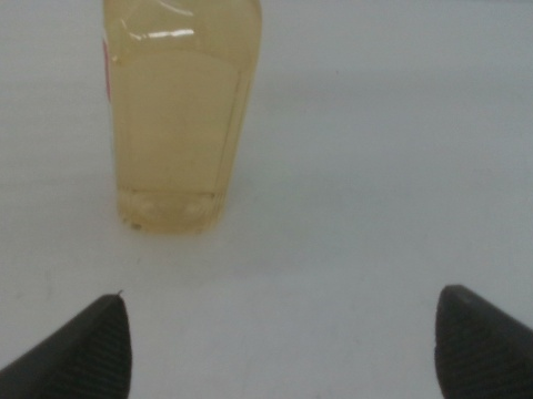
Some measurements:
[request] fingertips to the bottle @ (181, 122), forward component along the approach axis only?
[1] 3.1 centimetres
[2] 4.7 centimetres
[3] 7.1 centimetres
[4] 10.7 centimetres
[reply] [4]
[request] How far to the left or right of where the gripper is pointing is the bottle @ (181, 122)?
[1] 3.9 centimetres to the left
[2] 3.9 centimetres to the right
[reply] [1]
